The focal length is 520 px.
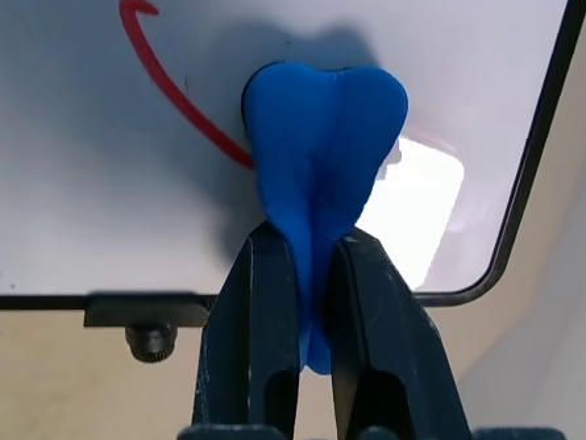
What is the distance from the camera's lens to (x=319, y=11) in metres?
0.11

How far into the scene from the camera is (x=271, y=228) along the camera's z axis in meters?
0.11

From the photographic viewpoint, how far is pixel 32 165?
0.12 metres

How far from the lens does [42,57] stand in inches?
4.09

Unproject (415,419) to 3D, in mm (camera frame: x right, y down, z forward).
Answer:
(17, 28, 74)

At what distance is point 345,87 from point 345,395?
59 millimetres

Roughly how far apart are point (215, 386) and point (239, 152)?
0.212 feet

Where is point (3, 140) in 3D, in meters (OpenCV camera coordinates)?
(-0.066, -0.018, 0.113)

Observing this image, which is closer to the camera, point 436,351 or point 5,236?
point 436,351

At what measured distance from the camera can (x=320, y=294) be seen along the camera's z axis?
11.4 cm

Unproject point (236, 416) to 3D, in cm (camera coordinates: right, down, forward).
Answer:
(-0.8, 2.8, 7.3)

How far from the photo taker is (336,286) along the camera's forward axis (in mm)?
106

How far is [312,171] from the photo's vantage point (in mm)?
110

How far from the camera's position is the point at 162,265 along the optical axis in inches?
5.62

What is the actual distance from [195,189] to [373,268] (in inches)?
2.09

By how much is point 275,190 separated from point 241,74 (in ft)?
0.09

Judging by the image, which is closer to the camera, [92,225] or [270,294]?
[270,294]

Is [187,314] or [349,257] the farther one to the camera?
[187,314]

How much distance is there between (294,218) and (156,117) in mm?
40

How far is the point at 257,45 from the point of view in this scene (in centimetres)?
11.3
